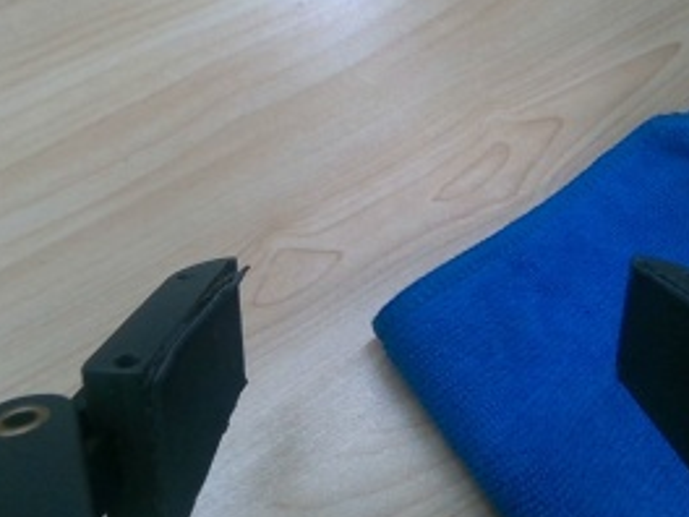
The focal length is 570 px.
point (651,283) vs the towel at (551,319) closest:
point (651,283)
point (345,330) vs point (557,173) closest:
point (345,330)
point (460,40) vs point (340,484) closest:
point (340,484)
point (217,369) vs point (379,6) closest:
point (217,369)
the towel at (551,319) to point (345,330) dist (cm):
6.0
range point (217,369) to point (340,484) (cm):
7.7
